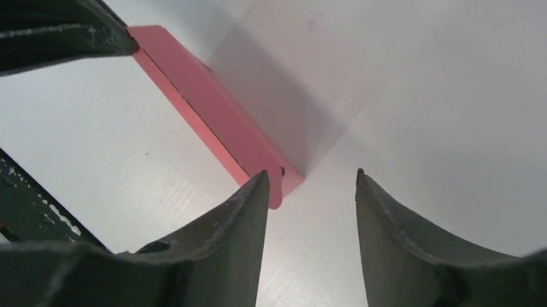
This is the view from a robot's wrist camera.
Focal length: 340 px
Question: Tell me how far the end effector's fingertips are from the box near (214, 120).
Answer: 0.087 metres

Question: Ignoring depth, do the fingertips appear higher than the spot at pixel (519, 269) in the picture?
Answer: yes

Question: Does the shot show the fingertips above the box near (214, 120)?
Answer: no

